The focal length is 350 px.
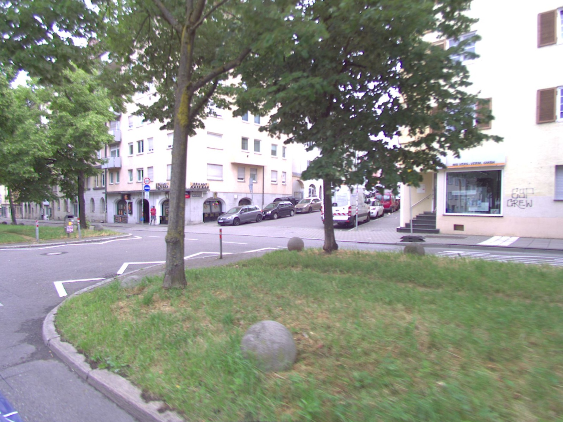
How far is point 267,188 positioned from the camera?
3662cm

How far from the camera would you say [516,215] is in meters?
15.2

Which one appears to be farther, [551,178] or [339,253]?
[551,178]

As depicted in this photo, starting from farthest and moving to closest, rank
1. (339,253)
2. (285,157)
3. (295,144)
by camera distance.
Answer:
1. (295,144)
2. (285,157)
3. (339,253)

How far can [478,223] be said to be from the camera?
16.1 meters

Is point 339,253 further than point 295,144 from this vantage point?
No

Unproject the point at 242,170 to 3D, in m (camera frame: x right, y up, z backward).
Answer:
(-3.77, 3.82, -33.97)

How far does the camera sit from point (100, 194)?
41.1m

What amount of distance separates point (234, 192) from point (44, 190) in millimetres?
17627

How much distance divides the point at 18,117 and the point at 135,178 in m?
18.7

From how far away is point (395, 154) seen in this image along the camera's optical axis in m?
5.80

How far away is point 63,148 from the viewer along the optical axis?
18888mm

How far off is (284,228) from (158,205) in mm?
17339

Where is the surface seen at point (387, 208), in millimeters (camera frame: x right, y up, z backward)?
(9401, 262, -31887)

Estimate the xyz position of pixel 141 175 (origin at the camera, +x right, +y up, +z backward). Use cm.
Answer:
(-1422, 351, -3477)

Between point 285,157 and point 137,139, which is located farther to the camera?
point 285,157

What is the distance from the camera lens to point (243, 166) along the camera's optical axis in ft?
111

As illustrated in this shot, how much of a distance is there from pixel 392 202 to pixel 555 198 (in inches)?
683

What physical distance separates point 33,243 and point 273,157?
2840 cm

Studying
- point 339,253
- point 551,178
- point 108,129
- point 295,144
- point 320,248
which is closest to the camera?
point 339,253

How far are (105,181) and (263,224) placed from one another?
25893mm

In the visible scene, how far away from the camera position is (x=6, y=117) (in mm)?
17108

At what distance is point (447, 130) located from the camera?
6709 millimetres
